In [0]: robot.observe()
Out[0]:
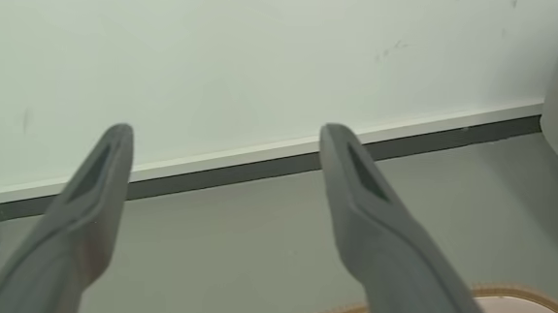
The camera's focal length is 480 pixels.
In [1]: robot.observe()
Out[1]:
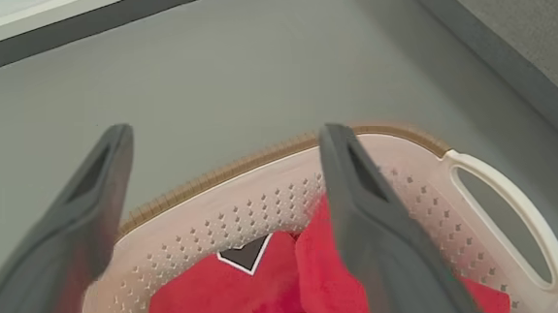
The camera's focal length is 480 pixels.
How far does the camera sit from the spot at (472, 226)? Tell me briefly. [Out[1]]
Its depth is about 0.369 m.

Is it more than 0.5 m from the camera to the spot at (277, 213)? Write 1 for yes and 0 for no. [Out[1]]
0

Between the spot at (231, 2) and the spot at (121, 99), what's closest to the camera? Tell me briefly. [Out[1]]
the spot at (121, 99)

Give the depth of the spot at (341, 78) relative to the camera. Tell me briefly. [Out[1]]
Somewhere near 0.591 m.

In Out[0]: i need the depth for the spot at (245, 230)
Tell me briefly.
0.746 m.

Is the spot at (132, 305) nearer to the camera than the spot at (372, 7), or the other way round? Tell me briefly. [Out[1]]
The spot at (132, 305) is closer to the camera.

